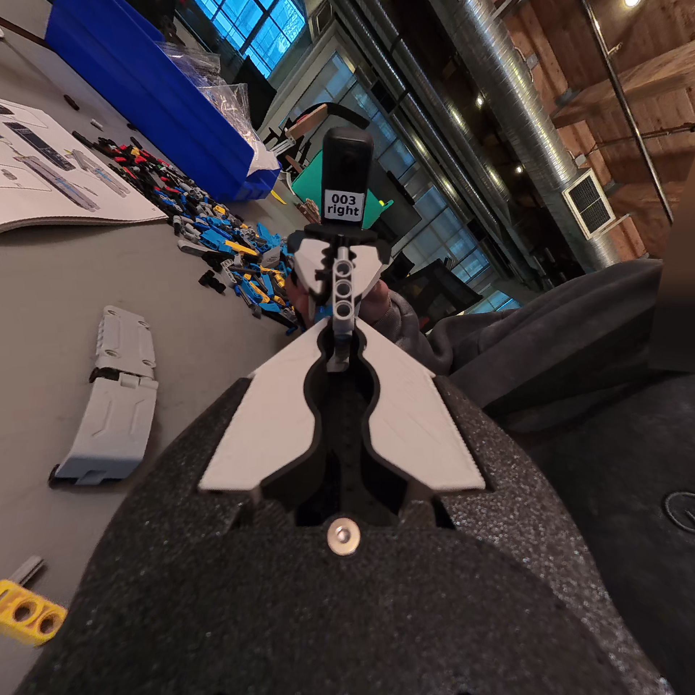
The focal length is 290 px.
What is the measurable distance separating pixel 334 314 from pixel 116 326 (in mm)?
138

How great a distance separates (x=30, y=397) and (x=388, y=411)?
0.158 meters

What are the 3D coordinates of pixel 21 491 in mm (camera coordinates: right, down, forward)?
(-121, 54, 108)

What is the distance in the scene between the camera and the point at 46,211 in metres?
0.184

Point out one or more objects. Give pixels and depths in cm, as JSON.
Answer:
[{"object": "light grey holed beam", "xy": [343, 289], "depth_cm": 11.0}, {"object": "blue bin", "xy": [150, 90], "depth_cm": 39.6}]

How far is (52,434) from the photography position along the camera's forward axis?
0.126m

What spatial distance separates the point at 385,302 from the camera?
299mm

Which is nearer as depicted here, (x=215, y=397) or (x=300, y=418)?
(x=300, y=418)

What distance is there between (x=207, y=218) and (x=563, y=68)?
4734 millimetres

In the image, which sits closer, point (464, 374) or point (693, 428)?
point (693, 428)

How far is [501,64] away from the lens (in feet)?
8.936

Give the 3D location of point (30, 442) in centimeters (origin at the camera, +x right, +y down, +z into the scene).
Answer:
(-12.9, 3.9, 11.9)

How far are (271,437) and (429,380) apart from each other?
0.051m

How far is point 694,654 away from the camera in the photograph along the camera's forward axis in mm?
145

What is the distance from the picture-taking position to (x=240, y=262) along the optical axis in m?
0.351

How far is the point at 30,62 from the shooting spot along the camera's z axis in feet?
1.041

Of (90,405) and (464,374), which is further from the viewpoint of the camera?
(464,374)

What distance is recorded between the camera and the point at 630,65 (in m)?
2.623
